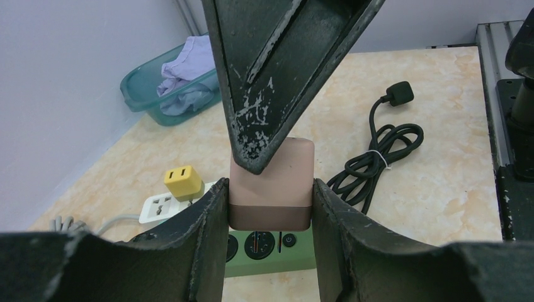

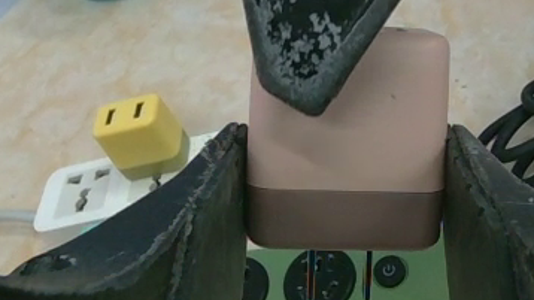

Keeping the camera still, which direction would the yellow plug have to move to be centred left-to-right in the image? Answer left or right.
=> right
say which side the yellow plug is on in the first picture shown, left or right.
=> left
